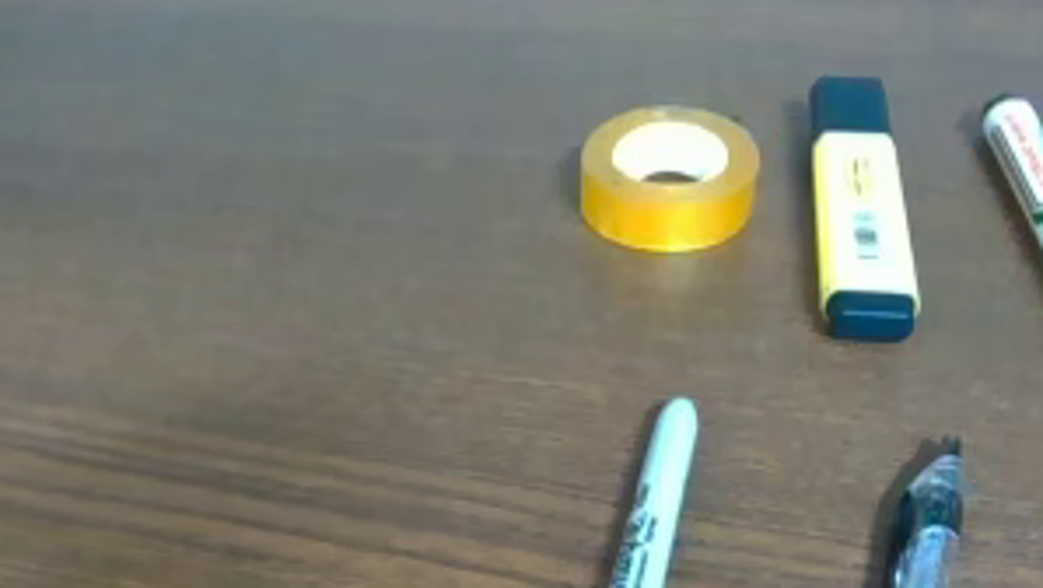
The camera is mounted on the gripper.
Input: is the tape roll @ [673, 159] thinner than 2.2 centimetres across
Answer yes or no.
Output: no
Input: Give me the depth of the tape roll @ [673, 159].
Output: 14.2 inches
